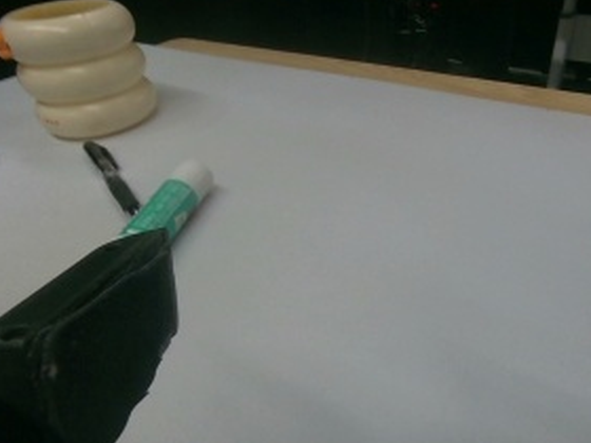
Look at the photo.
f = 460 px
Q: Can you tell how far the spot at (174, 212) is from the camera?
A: Around 28.2 centimetres.
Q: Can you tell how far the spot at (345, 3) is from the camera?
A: Around 149.8 centimetres.
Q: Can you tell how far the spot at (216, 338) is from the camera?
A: Around 22.5 centimetres.
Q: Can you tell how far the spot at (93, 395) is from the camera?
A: Around 6.8 centimetres.
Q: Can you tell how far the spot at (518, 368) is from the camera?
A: Around 18.5 centimetres.
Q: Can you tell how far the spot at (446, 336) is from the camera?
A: Around 20.4 centimetres.
